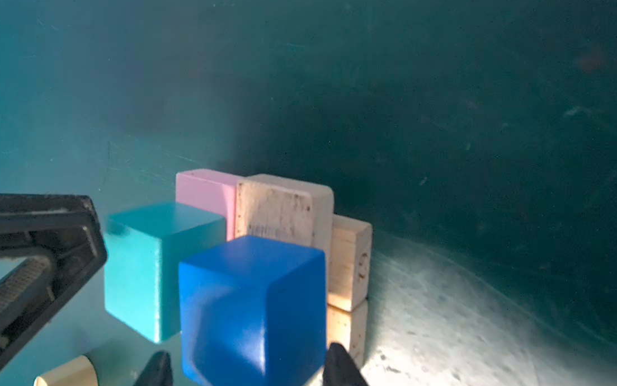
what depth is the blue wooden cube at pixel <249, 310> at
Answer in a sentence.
That's 88 millimetres.
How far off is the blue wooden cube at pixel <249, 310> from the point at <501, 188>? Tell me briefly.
Somewhere around 75 millimetres.
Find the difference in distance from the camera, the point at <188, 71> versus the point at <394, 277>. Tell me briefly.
Around 32 millimetres deeper.
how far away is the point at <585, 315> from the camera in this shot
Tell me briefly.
About 111 millimetres from the camera.
